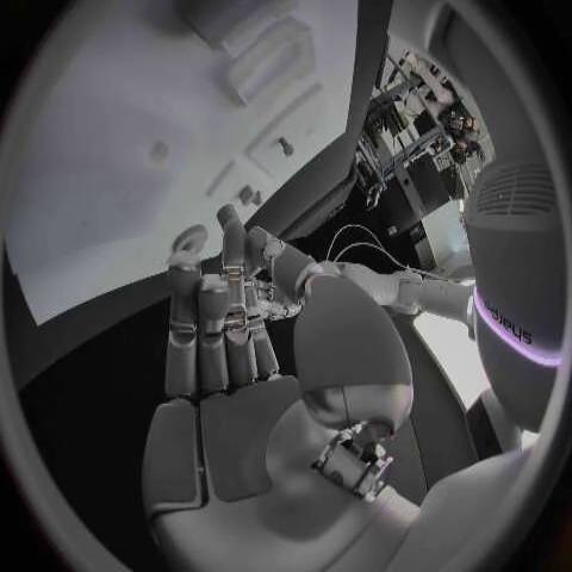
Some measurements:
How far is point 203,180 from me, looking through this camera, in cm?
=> 15.8 centimeters
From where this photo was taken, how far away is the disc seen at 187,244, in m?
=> 0.225 meters
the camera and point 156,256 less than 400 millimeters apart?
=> yes
